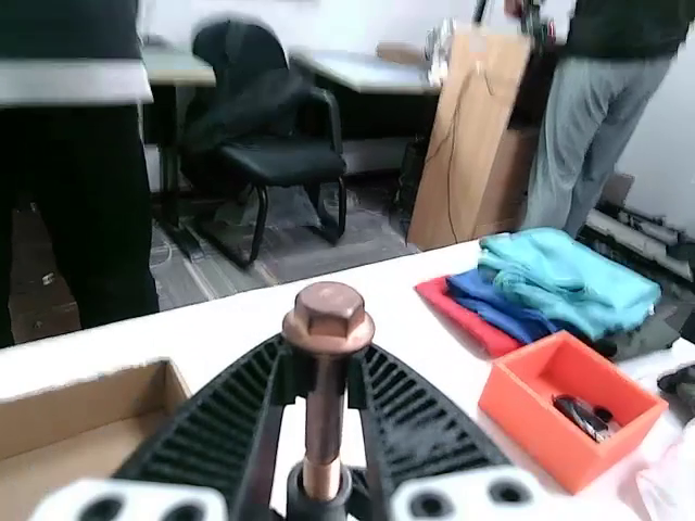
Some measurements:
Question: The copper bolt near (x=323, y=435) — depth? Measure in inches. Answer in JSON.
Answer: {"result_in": 5.5}

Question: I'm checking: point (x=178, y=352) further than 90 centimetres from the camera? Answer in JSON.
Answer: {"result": false}

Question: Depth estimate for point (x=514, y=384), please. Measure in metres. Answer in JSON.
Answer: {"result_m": 0.400}

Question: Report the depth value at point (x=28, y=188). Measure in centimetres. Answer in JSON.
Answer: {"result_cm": 79.2}

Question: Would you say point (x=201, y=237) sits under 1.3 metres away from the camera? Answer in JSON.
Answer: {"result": false}

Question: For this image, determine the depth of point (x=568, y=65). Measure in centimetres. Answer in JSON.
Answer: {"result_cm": 143.8}

